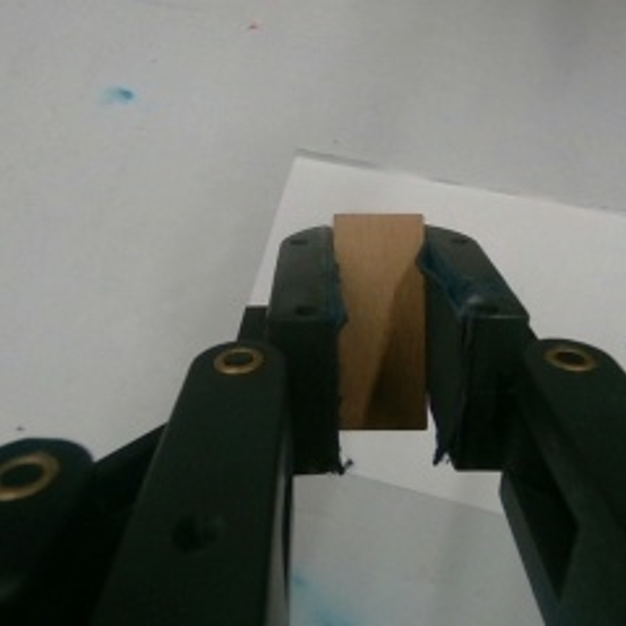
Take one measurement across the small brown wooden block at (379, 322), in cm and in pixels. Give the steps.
Actual size ~ 3.9 cm
Edges: (379, 215), (379, 429)
Size in the image = 429 - 215 = 214 px
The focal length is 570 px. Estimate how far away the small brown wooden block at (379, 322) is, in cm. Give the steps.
Distance = focal length * actual size / size in the image = 570 * 3.9 / 214 = 10.4 cm
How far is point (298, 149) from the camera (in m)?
0.210
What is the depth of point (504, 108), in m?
0.206
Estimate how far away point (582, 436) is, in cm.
6.4
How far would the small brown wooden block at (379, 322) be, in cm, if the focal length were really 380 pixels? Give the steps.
Distance = focal length * actual size / size in the image = 380 * 3.9 / 214 = 6.9 cm
